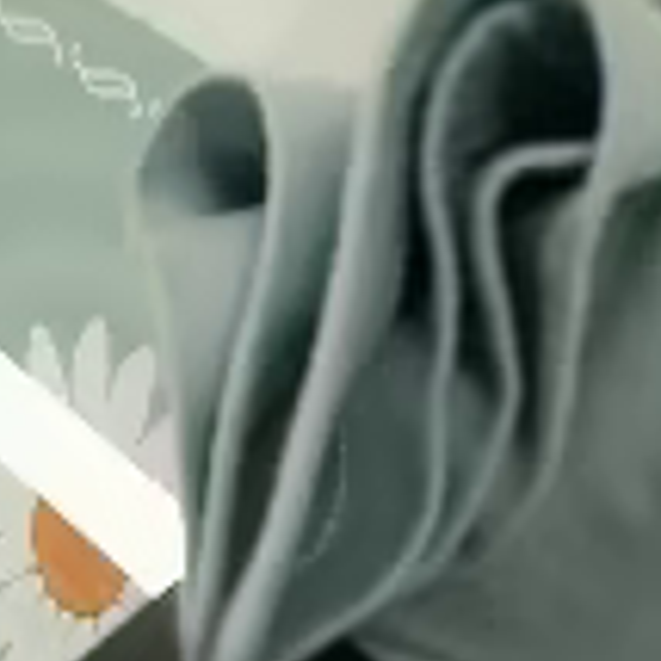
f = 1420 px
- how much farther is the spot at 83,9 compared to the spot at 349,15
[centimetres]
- 5.7 cm
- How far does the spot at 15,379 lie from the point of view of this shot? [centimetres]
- 41.2 cm
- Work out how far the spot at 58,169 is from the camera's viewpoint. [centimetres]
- 39.2 cm
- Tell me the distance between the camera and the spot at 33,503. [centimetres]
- 41.1 cm
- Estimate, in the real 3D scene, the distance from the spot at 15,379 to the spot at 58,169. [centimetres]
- 6.5 cm
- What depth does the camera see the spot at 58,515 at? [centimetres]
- 40.4 cm
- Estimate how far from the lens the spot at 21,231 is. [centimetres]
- 40.5 cm
